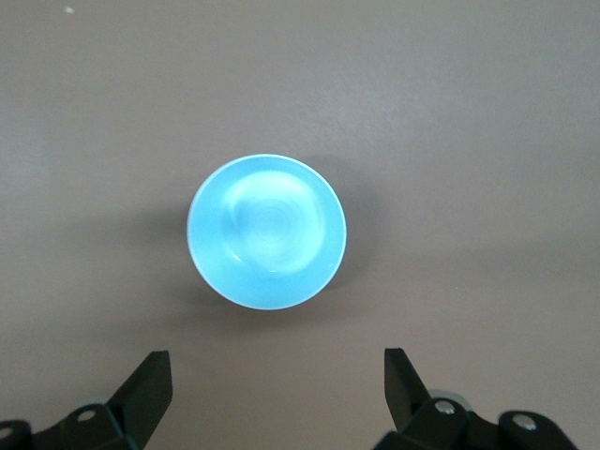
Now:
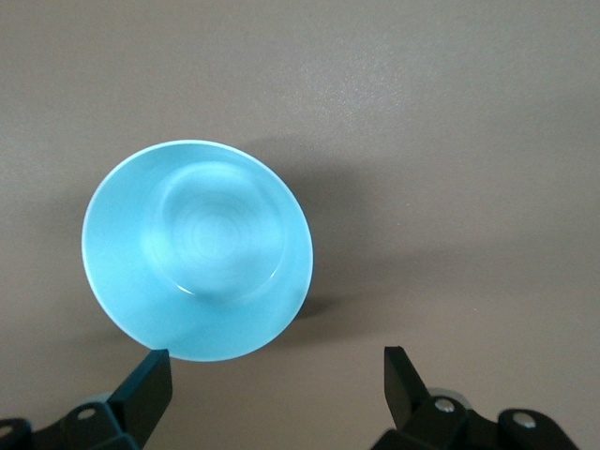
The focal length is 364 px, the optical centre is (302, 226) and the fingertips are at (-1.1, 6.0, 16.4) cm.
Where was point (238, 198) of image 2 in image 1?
[292, 200]
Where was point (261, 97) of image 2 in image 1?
[310, 127]
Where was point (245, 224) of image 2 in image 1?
[295, 220]
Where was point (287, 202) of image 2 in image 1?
[329, 203]
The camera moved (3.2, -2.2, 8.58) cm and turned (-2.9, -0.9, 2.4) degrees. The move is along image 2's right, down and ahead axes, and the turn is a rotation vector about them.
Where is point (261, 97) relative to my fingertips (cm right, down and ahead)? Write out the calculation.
Same point in image 1: (310, 127)
Lens distortion: small
With the camera's turn undone = (310, 127) rotated by (2.9, 0.9, -2.4) degrees = (311, 107)
Shift in x = 311 - 261 = 50 px
Pixels from centre = 311 - 302 = 9 px
Depth = (focal length · move right - pixels from centre · move ahead) / shift = (364 · 3.2 - 9 · 8.58) / 50 = (1164.8 - 77.22) / 50 = 1087.58 / 50 = 21.8 cm
Right of the camera = (x - centre x) · depth / focal length = (261 - 302) · 21.8 / 364 = -2.5 cm
Down from the camera = (y - centre y) · depth / focal length = (97 - 226) · 21.8 / 364 = -7.7 cm
Offset = (right, down, depth) - fingertips = (-2.5, -7.7, 21.8) - (-1.1, 6.0, 16.4) = (-1.4, -13.7, 5.4) cm
Between the fingers? no
